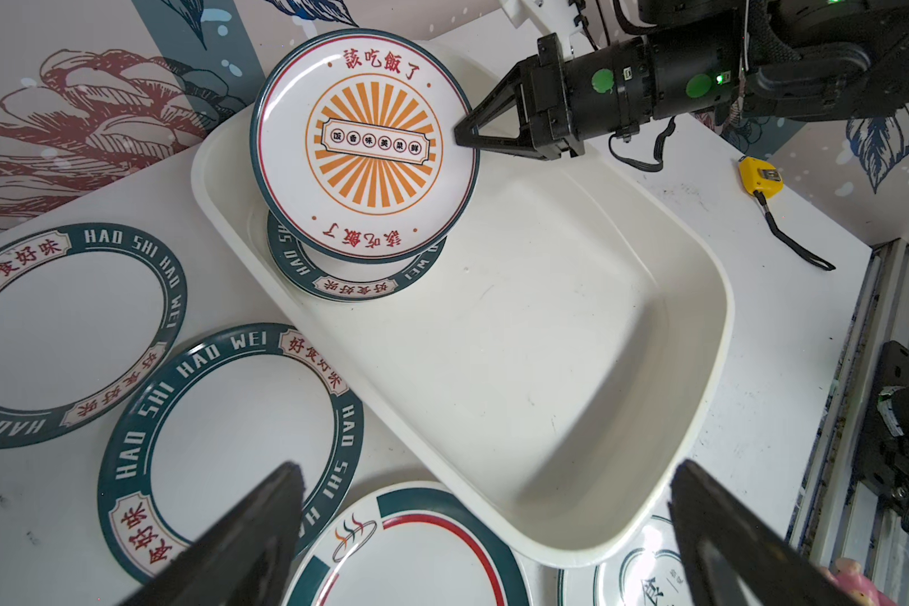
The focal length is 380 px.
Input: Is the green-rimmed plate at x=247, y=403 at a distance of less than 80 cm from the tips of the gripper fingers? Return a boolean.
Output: True
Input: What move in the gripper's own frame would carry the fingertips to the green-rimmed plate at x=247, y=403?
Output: 20.0 cm left, 15.4 cm down, 17.0 cm forward
